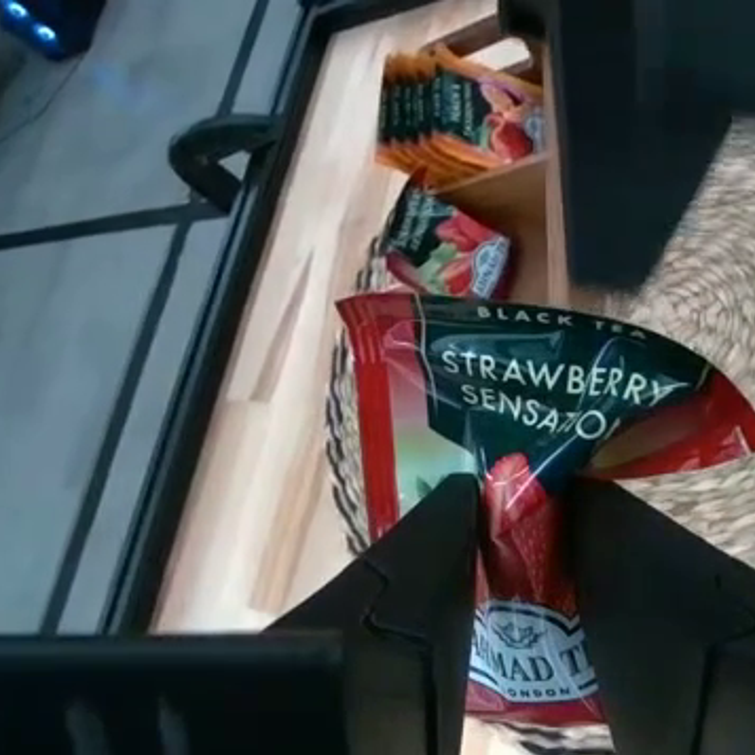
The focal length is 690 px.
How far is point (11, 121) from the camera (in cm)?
297.5
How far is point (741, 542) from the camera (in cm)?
26.0
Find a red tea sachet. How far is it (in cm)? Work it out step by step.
Position in the image: (510, 390)
Edges: (520, 720), (562, 312)
Size in the image = √((562 - 520)² + (720 - 312)²) = 410 px
True size ≈ 6.2 cm
Distance from the camera = focal length × true size / size in the image = 690 × 6.2 / 410 = 10.4 cm
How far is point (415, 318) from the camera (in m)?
0.104
